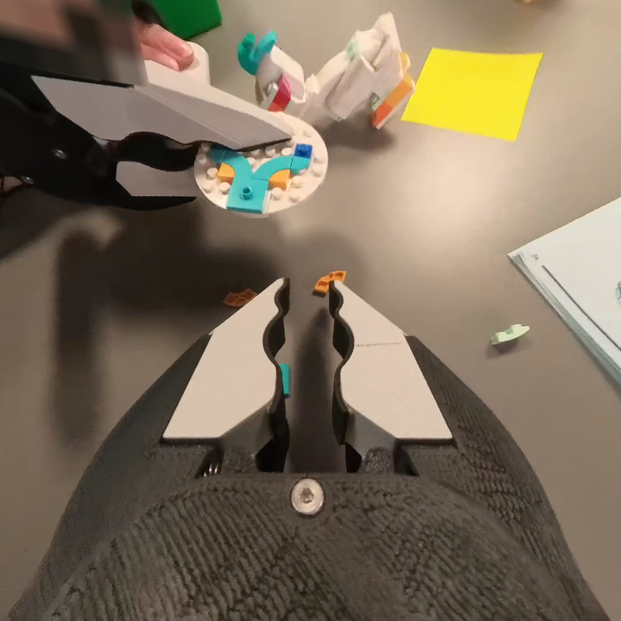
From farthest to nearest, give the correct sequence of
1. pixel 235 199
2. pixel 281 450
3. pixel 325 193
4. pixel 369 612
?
pixel 325 193 → pixel 281 450 → pixel 235 199 → pixel 369 612

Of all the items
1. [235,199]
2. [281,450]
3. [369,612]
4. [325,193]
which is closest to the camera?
[369,612]

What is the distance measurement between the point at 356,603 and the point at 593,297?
0.594 feet

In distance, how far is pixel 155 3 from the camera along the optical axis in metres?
0.23

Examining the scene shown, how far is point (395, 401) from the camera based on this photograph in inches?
2.86

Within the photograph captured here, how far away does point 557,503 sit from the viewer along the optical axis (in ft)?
0.40

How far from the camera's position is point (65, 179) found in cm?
15.0

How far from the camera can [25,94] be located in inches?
4.37

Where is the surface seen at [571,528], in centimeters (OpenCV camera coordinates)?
(11.2, 9.3, 11.9)

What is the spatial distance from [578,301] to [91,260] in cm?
30.2

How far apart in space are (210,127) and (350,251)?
9.7 cm

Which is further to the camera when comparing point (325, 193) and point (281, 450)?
point (325, 193)

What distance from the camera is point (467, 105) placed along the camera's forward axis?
19.5 centimetres

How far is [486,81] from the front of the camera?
19.8 centimetres

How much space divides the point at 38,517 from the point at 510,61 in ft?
1.38

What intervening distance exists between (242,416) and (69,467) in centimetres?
15.7

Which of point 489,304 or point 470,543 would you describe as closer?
point 470,543

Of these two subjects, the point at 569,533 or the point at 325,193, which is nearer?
the point at 569,533

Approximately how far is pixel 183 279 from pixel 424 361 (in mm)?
158

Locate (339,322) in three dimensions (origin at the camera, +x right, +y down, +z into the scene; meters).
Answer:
(0.011, 0.004, 0.103)

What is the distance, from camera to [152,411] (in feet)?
0.23

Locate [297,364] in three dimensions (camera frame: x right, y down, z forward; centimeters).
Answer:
(-0.7, 3.0, 15.5)

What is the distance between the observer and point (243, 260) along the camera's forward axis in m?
0.18
